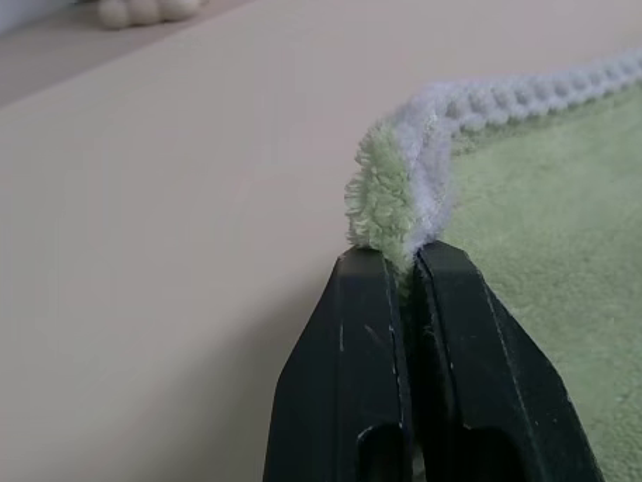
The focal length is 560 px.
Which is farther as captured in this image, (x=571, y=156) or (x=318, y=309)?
(x=571, y=156)

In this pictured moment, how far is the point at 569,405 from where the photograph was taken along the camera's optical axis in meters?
0.062

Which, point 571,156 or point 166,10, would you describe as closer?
point 571,156

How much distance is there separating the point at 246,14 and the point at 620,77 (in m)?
0.316

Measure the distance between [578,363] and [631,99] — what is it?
0.088 meters

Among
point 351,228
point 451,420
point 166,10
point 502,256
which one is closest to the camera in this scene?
point 451,420

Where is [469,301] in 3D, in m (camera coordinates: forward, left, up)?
(0.071, -0.019, -0.008)

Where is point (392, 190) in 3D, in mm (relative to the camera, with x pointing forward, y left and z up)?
(90, -12, 8)

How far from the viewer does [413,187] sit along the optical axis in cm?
9.1

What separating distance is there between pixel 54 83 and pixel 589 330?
1.235 feet

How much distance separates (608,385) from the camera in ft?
0.337

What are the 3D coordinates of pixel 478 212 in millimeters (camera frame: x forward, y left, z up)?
(120, -35, 6)

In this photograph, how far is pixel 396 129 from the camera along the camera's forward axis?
0.315 feet

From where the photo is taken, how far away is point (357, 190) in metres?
0.093

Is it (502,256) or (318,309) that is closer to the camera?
(318,309)

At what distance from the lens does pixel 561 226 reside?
0.122m

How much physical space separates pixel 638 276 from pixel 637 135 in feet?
0.156

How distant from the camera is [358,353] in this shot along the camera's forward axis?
6.5 cm

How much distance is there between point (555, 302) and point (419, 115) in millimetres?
49

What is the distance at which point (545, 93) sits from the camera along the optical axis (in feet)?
0.421

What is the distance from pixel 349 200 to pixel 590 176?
7.4 centimetres

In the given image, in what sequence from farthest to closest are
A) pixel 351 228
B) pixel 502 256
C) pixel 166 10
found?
pixel 166 10, pixel 502 256, pixel 351 228

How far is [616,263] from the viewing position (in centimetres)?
11.9
